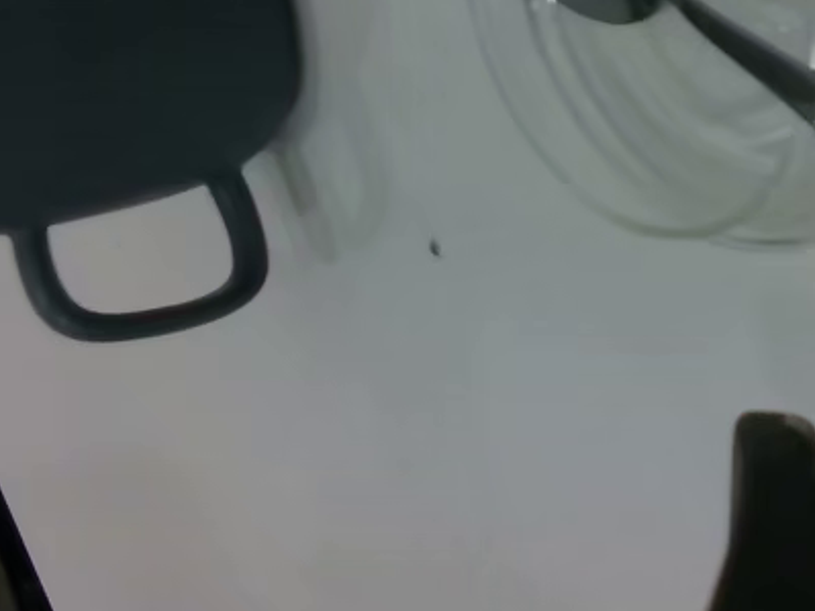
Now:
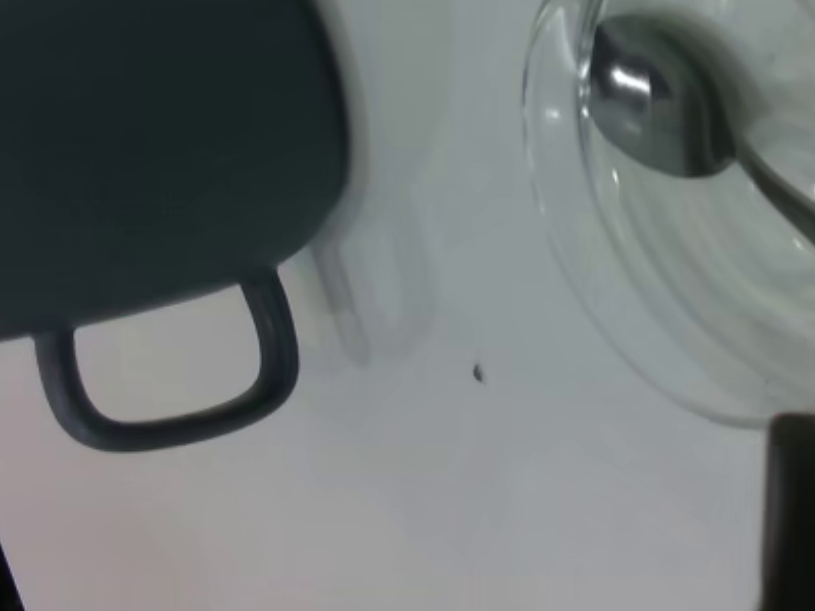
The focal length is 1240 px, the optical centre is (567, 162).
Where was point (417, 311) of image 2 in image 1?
[380, 197]
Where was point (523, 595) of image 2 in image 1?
[495, 460]
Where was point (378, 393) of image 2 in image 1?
[347, 285]
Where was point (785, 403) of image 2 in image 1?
[726, 231]
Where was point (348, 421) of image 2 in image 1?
[319, 318]
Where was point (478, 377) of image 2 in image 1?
[436, 252]
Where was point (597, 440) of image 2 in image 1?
[556, 296]
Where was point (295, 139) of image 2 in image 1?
[251, 34]
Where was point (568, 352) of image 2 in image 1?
[525, 215]
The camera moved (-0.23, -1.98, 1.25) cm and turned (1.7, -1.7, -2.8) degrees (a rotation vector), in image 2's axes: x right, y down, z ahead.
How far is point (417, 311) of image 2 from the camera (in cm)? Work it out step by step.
Match in image 1: (380, 197)
Lens distortion: small
With the camera's turn undone = (380, 197) rotated by (-1.7, 1.7, 2.8) degrees = (415, 225)
Disparity in y = 225 - 311 = -86 px
Pixels from centre = 225 - 162 = 63 px
Depth = (focal length * move down - pixels from centre * move ahead) / disparity = (1240 * (-1.98) - 63 * 1.25) / (-86) = (-2455.2 - 78.75) / (-86) = -2533.95 / (-86) = 29.5 cm
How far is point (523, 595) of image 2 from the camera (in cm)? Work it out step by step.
Match in image 1: (495, 460)
Lens distortion: small
With the camera's turn undone = (495, 460) rotated by (-1.7, 1.7, 2.8) degrees = (516, 496)
Disparity in y = 496 - 595 = -99 px
Pixels from centre = 496 - 162 = 334 px
Depth = (focal length * move down - pixels from centre * move ahead) / disparity = (1240 * (-1.98) - 334 * 1.25) / (-99) = (-2455.2 - 417.5) / (-99) = -2872.7 / (-99) = 29.0 cm
